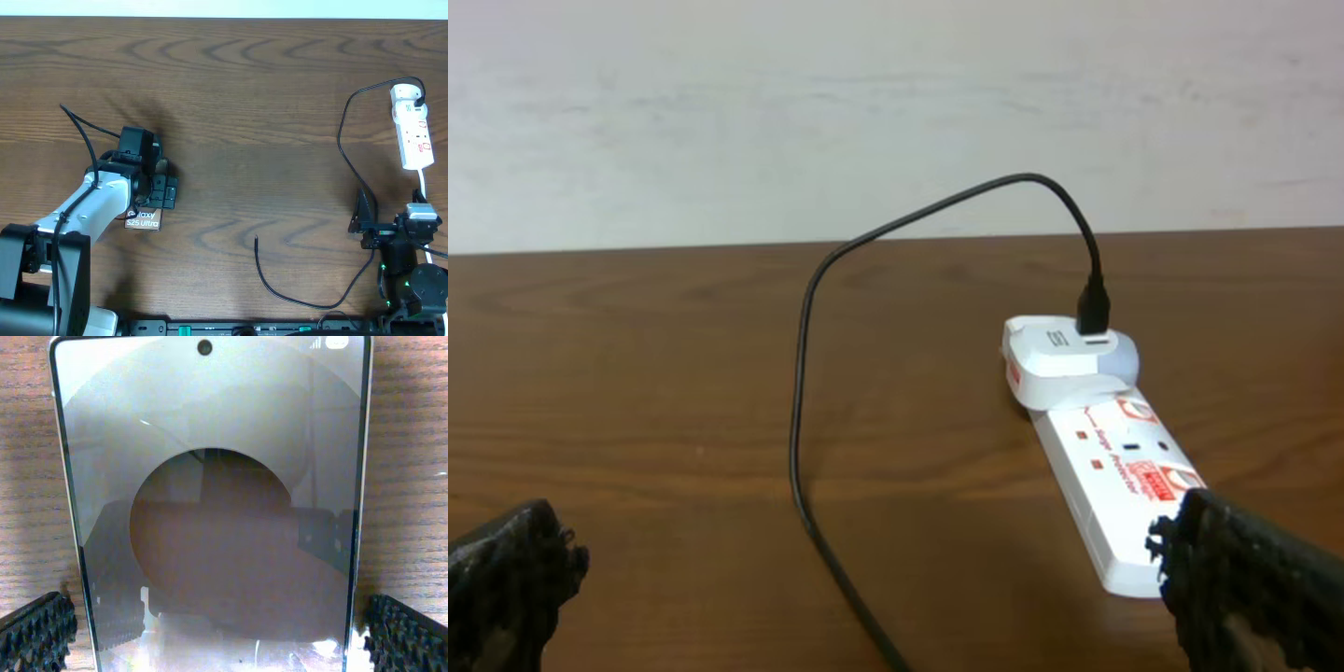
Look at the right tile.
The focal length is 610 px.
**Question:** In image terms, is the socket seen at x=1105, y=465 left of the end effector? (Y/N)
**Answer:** N

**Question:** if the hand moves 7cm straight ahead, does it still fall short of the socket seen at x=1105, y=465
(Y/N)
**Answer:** Y

